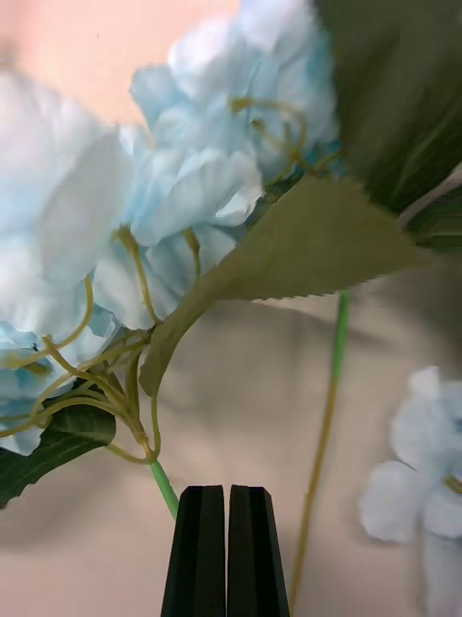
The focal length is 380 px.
Work out how far the spot at (x=417, y=413) is from the spot at (x=288, y=154). Use inches. Number only.
=> 4.9
Give an estimate of the distance between the spot at (x=139, y=582) and the spot at (x=249, y=83). Use inches. Number only.
=> 8.0
Give the depth of the spot at (x=148, y=571) relative to the camera. Use inches. Number only.
=> 6.3
Depth comparison between the spot at (x=249, y=83) and the spot at (x=417, y=413): which is farther?
=> spot at (x=417, y=413)
How far does the spot at (x=288, y=154) lie from the point of view of this shot in inches? Number only.
=> 5.6
